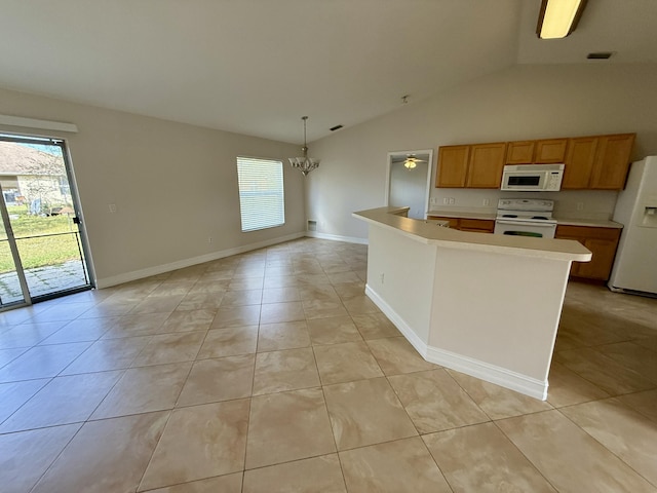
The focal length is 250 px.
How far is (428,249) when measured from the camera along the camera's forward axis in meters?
2.12

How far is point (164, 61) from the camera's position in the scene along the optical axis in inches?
107

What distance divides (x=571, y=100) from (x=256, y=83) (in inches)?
189

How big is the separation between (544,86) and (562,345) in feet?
13.5

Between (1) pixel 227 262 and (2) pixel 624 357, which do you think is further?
(1) pixel 227 262

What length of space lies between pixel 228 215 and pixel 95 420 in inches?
165

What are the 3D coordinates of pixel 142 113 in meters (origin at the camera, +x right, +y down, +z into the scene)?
(-2.83, -2.02, 3.86)

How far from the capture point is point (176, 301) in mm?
3346

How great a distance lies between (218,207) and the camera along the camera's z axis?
5.18 metres

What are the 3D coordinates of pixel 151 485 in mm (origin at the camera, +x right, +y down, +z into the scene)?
(-901, 1214, 1293)

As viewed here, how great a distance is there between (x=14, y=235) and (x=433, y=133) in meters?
6.62

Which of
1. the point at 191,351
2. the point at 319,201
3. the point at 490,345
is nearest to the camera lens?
the point at 490,345

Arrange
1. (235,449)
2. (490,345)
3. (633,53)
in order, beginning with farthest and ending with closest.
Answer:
1. (633,53)
2. (490,345)
3. (235,449)

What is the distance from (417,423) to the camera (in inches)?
63.8

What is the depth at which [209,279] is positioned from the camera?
4129 millimetres

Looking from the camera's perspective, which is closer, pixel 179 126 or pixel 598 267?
pixel 598 267

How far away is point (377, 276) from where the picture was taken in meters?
3.27

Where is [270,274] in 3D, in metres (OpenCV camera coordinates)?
(-0.99, 0.48, 4.33)

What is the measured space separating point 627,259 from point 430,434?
158 inches

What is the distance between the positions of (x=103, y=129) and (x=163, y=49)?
71.6 inches

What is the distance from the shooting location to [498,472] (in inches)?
52.6

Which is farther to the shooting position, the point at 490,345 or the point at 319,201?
the point at 319,201

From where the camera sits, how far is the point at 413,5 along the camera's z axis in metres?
2.52
